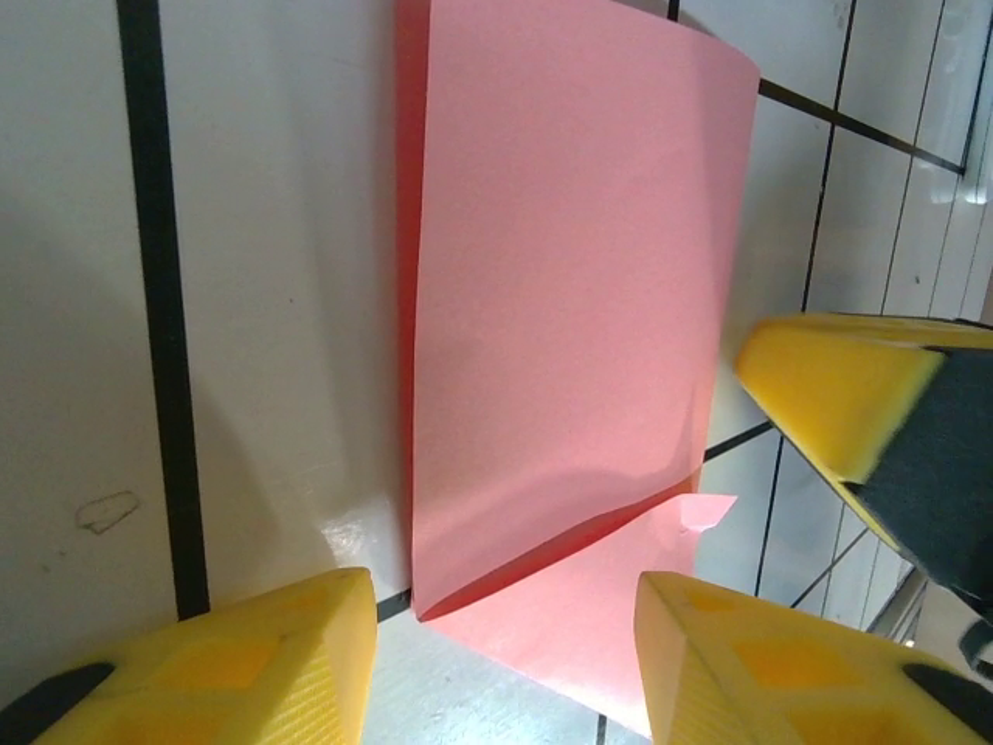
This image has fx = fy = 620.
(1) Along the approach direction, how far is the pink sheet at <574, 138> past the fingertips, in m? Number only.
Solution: 0.050
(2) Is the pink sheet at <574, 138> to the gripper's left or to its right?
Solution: right
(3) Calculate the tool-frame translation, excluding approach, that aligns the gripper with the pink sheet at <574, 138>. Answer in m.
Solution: 0.013 right / 0.061 up
